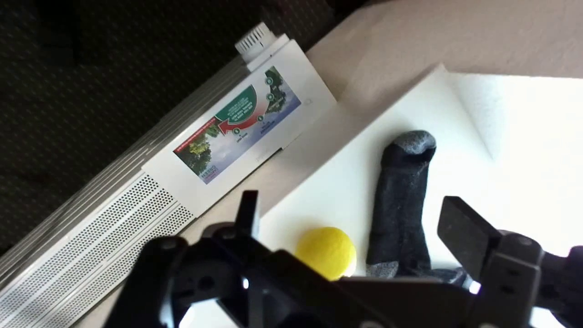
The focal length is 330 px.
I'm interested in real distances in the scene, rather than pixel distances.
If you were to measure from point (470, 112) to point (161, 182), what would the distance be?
44.7 cm

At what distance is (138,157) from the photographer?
63.4 cm

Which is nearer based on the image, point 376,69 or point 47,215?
point 376,69

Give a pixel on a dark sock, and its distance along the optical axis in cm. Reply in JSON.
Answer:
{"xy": [401, 200], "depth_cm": 42.0}

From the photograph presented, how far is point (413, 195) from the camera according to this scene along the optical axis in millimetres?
421

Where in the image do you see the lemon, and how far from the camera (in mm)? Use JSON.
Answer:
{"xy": [327, 252], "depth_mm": 373}

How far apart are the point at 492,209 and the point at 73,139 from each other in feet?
3.67

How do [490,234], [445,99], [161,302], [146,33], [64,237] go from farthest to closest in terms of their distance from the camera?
[146,33]
[64,237]
[445,99]
[490,234]
[161,302]

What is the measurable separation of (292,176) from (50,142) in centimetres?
94.3

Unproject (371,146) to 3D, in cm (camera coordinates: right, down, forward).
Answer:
(9.7, -2.4, 40.8)

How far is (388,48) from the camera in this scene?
59.1 cm

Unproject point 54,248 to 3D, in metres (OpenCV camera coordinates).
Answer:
(-0.360, 0.126, 0.507)

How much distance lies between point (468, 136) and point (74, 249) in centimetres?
59.5

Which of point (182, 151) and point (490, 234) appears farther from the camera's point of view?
point (182, 151)

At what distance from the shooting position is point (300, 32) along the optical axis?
1112mm

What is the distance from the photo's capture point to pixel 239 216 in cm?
12.9

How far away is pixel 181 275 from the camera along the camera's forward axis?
0.337 feet

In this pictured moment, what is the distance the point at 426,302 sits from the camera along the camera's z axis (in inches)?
3.50

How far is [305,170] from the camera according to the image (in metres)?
0.42
